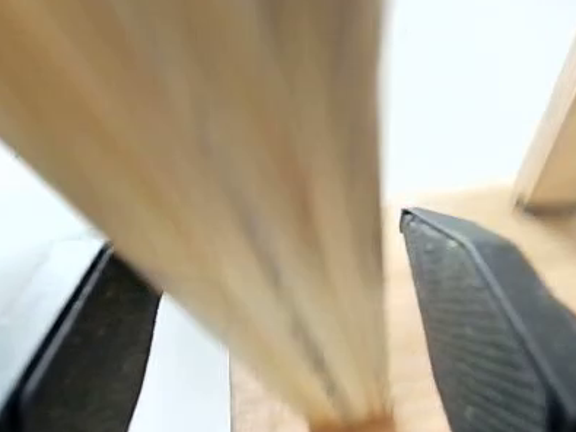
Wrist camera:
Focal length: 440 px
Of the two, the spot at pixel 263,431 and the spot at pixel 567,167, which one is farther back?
The more distant is the spot at pixel 567,167.

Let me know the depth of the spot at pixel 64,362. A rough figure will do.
Close to 6 cm.

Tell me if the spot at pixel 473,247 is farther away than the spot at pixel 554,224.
No

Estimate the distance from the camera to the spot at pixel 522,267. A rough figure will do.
7 cm.

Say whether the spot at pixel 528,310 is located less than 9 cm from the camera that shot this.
Yes

